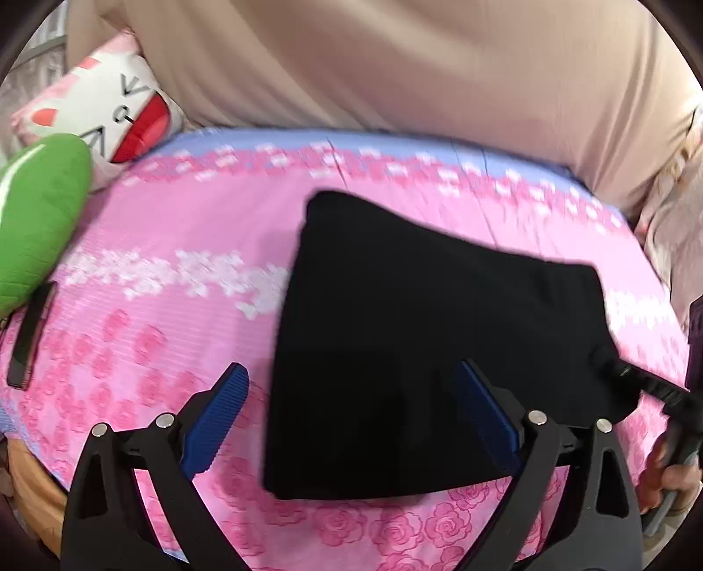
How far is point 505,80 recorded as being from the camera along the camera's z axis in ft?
0.99

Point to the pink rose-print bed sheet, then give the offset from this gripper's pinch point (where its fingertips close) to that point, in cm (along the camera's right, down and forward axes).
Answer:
(145, 333), offset (-18.6, 0.9, 6.2)

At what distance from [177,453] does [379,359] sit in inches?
4.97

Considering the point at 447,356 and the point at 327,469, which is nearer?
the point at 327,469

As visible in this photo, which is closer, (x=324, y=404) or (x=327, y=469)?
(x=327, y=469)

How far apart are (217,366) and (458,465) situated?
0.596 feet

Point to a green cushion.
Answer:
[34,229]

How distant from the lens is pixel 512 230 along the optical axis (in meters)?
0.33

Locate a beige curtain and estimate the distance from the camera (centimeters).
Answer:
(395, 66), 32.7 centimeters

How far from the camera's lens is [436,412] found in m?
0.14

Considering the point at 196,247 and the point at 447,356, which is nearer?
the point at 447,356

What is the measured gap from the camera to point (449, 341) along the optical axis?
0.17 m

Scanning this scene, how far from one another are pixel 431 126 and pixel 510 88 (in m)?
0.18

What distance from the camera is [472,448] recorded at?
0.418ft

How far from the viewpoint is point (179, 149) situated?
18.24 inches

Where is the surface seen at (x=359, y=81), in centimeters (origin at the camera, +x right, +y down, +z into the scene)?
(1.7, -35.9, 37.8)

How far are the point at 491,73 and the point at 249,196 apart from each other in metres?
0.44

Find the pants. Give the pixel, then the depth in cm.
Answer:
(421, 346), 16.5 cm

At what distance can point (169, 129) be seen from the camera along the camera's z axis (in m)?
0.46

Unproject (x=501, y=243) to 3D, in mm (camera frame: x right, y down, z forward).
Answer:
(196, -55, 308)

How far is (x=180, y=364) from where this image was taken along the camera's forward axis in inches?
7.10
